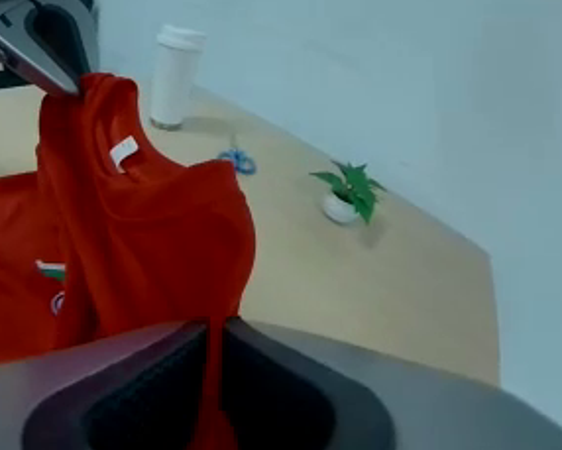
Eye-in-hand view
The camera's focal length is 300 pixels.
What's the distance from my viewpoint to the surface at column 226, row 85?
Options: 45.5 centimetres | 93.5 centimetres
93.5 centimetres
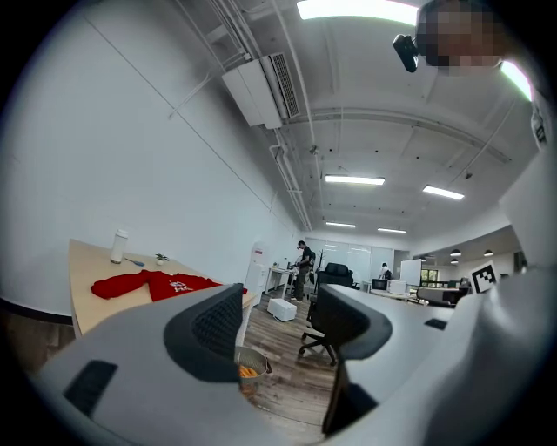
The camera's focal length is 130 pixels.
What's the distance from my viewpoint to the surface at column 338, row 264?
Options: 178.7 centimetres | 277.5 centimetres
178.7 centimetres
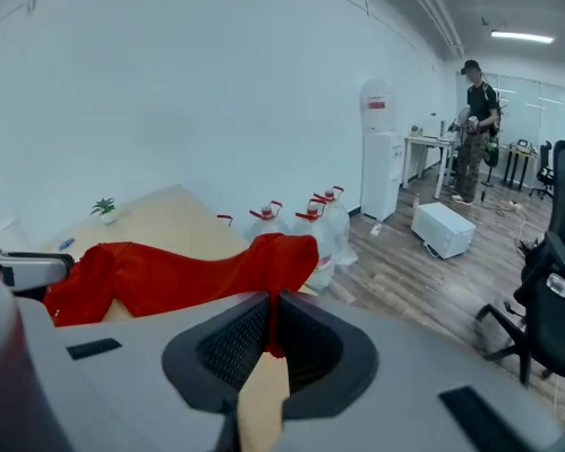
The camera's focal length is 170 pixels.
What's the distance from my viewpoint to the surface at column 359, row 189?
Options: 165.8 centimetres | 325.7 centimetres
165.8 centimetres
